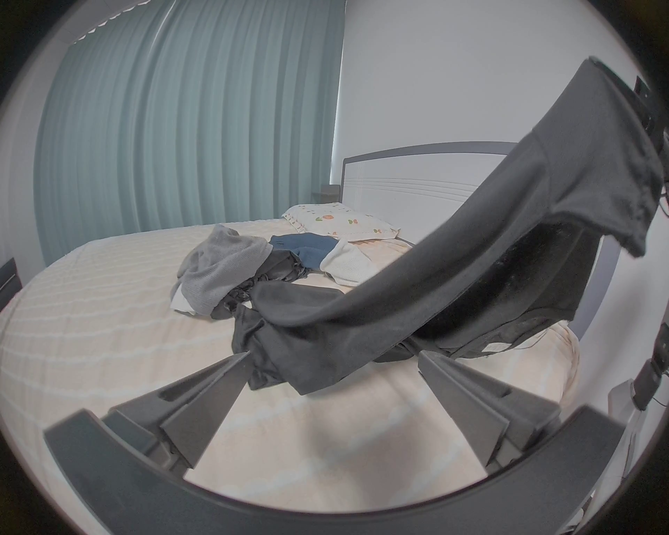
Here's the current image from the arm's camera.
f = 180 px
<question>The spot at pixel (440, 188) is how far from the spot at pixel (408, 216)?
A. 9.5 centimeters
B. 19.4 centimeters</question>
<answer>B</answer>
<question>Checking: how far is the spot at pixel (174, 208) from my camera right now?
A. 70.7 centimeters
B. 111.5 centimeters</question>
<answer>B</answer>
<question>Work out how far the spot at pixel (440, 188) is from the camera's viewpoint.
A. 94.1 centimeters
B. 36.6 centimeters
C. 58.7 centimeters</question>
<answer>C</answer>
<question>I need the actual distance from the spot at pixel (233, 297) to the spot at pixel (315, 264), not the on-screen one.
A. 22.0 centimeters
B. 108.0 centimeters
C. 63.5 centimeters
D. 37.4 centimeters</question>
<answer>A</answer>
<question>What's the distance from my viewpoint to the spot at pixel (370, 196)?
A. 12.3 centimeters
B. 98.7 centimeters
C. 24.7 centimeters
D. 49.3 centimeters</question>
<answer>B</answer>
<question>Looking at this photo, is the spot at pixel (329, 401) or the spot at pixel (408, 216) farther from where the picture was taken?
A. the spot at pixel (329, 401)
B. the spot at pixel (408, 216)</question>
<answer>B</answer>
